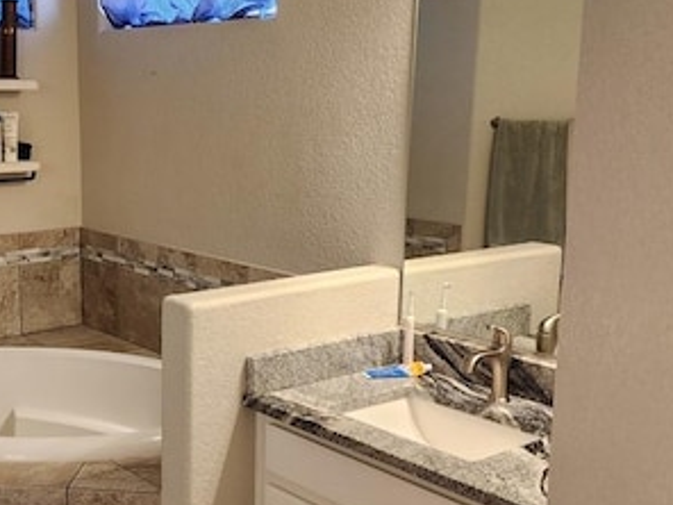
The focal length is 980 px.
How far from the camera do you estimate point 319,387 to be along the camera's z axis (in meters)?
2.43

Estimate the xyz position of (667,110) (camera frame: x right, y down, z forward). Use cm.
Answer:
(20, -9, 64)

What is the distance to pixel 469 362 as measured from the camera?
245 cm

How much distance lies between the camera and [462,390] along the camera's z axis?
2.44 meters

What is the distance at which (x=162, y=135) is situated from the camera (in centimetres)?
344

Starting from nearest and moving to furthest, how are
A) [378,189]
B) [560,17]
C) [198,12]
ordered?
[560,17]
[378,189]
[198,12]

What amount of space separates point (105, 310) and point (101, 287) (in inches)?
3.7

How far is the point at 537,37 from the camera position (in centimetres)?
233

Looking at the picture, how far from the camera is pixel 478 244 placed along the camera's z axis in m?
2.52

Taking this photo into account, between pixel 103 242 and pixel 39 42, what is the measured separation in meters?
0.81

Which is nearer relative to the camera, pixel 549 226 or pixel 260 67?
pixel 549 226

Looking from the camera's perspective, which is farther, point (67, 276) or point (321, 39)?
point (67, 276)

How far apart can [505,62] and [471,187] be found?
1.02ft

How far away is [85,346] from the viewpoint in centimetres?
362

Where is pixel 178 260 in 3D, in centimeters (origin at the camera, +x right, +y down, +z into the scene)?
(-56, 3, 342)

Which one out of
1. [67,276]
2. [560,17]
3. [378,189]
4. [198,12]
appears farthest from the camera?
[67,276]

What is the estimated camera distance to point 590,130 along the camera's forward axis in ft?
2.27

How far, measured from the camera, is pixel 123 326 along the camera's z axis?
3720 mm

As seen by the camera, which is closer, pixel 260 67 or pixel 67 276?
pixel 260 67

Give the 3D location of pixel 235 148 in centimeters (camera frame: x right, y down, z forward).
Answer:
(-33, -33, 315)

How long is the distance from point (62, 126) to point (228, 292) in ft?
5.77

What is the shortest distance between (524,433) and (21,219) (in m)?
2.27

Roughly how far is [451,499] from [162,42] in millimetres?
2058
